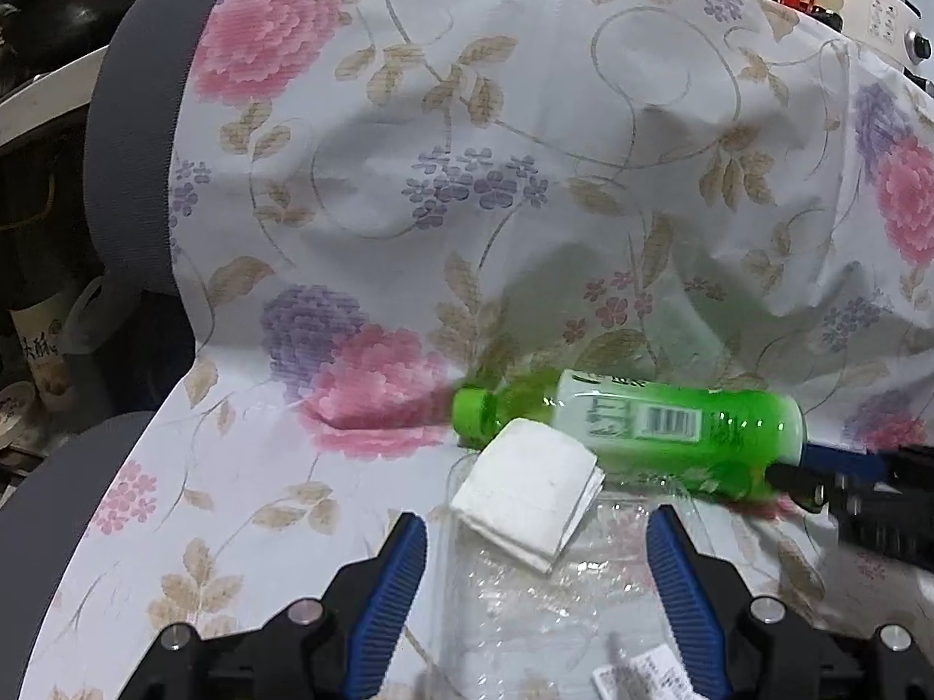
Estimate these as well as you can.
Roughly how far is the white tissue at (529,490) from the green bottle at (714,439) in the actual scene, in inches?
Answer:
Roughly 4.3 inches in a straight line.
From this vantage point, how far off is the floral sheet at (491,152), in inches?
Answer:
Roughly 8.6 inches.
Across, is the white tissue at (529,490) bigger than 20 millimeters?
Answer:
yes
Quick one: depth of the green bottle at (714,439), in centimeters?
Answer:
24.8 centimeters or so.
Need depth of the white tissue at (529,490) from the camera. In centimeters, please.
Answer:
Roughly 21.7 centimeters from the viewpoint.
